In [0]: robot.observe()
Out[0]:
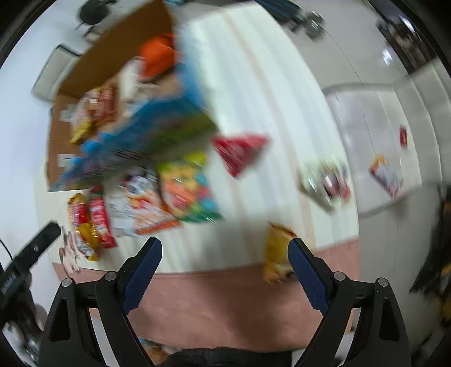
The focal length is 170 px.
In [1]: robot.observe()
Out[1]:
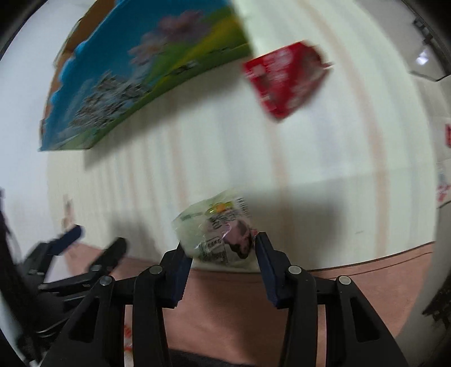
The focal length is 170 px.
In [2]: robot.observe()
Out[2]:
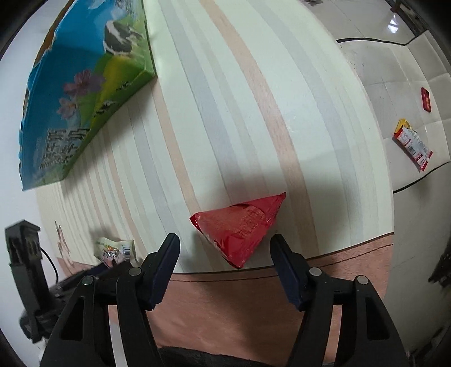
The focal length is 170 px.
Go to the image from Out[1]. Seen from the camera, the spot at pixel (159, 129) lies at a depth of 16.3 cm.
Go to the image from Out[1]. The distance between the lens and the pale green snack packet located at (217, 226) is 9.7 cm.
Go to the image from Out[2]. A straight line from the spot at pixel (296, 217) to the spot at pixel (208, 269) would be 8.9 cm long.
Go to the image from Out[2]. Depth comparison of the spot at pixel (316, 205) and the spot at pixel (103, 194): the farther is the spot at pixel (103, 194).
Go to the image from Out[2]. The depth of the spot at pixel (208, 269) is 14.7 cm.
